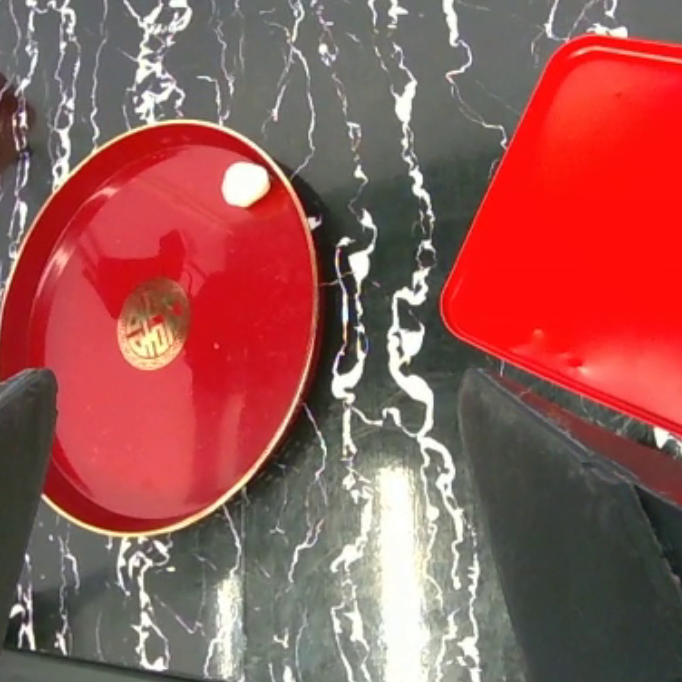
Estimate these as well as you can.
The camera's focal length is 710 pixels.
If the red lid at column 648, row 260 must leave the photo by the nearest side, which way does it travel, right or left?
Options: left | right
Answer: right
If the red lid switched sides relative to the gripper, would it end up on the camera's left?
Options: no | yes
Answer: yes
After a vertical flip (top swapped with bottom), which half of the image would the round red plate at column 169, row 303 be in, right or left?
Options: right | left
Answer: left
